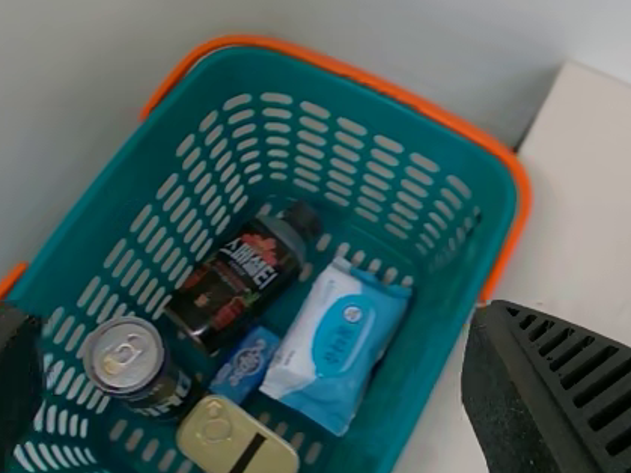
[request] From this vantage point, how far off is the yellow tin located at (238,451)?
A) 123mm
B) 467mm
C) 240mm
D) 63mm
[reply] B
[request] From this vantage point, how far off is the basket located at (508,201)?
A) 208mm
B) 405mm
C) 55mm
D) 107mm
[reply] B
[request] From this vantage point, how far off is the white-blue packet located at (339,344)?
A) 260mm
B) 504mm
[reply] B
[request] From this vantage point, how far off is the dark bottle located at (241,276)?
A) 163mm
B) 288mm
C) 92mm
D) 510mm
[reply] D
